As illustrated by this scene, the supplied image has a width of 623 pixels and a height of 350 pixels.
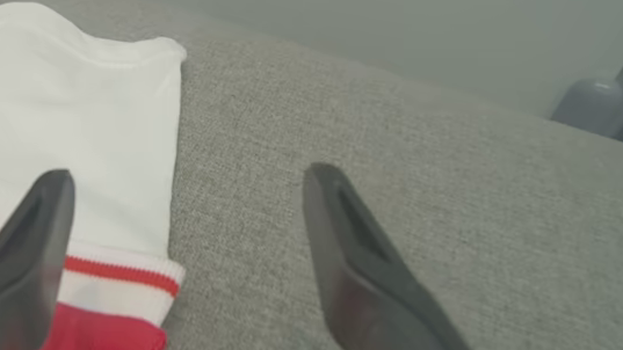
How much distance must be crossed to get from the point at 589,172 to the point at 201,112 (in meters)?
0.150

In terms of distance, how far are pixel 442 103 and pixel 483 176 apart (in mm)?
44

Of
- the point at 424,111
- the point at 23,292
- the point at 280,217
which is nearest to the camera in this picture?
the point at 23,292

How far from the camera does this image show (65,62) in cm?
19.3

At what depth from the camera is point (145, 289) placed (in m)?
0.147

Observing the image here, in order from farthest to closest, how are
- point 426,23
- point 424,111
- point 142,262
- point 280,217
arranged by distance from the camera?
point 426,23 > point 424,111 > point 280,217 > point 142,262

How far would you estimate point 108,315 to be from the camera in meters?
0.140

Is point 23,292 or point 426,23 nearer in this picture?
point 23,292

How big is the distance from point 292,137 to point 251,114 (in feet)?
0.058

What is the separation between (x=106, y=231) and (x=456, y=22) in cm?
42.1

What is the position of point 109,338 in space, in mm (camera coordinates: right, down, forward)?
(-48, 39, 136)

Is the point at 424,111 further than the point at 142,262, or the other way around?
the point at 424,111

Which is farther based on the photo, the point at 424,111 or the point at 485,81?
the point at 485,81

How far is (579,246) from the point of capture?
0.700 ft

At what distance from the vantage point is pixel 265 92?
0.226 m

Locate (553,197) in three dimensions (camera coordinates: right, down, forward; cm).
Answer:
(8.3, 0.7, 22.8)

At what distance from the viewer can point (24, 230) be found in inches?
3.36

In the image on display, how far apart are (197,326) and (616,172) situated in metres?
0.181

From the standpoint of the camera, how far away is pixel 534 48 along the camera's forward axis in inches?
20.12

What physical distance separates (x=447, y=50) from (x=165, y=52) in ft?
1.184

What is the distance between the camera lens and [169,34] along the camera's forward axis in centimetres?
24.0

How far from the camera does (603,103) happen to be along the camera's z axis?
0.530 metres

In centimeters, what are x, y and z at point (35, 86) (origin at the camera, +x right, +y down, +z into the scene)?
(-9.3, -2.9, 18.1)
